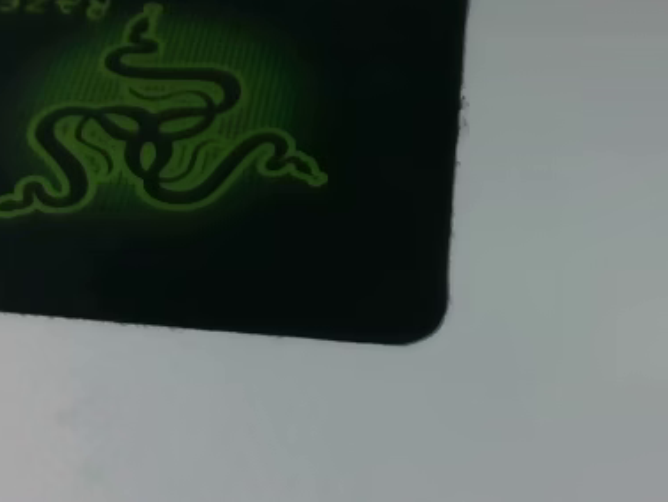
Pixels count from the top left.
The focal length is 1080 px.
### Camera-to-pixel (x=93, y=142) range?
49.7 centimetres

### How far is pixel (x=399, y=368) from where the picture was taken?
42.1 centimetres

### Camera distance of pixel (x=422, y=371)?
42.0 centimetres

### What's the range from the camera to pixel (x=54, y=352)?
43.0 centimetres

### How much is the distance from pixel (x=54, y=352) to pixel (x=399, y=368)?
13.6 centimetres

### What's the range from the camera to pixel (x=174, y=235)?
46.3 centimetres

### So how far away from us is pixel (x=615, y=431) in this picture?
40.2 centimetres

